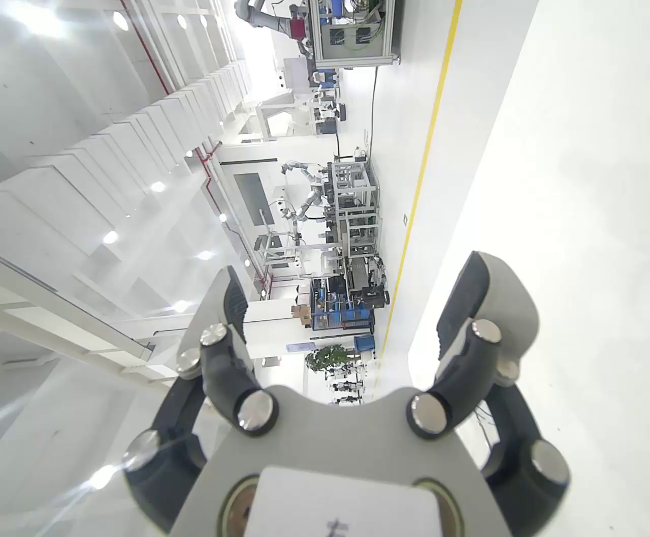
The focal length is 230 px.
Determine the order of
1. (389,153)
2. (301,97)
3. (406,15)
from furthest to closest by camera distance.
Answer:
(301,97) > (389,153) > (406,15)

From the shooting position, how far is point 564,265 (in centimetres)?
22.4

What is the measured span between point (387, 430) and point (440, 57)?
2.347 meters

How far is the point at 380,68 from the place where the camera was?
10.706 feet

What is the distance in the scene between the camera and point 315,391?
22.037ft

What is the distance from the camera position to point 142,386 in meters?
4.740

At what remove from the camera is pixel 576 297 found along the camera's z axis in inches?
8.49

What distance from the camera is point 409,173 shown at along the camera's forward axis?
100.07 inches

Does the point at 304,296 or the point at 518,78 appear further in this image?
the point at 304,296

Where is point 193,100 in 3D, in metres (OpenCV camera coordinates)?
(-2.894, -2.880, 4.332)

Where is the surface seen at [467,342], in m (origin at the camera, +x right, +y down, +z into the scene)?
(0.039, 0.030, 0.072)

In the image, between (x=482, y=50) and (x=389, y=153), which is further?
(x=389, y=153)

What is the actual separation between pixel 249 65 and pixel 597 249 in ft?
24.857

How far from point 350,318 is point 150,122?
5.314 metres

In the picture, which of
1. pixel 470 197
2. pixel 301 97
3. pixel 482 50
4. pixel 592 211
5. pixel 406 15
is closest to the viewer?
pixel 592 211

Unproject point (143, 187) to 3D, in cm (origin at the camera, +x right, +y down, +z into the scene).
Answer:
(-304.6, -96.1, 342.2)

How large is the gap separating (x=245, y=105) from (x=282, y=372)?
7722 mm

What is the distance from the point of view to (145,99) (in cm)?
435.0

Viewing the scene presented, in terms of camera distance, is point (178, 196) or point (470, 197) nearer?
point (470, 197)

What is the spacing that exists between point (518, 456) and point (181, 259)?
5986 mm

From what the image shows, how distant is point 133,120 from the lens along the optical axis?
3.272m

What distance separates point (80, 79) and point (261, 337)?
583.0 centimetres

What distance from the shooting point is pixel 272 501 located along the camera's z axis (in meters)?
0.044
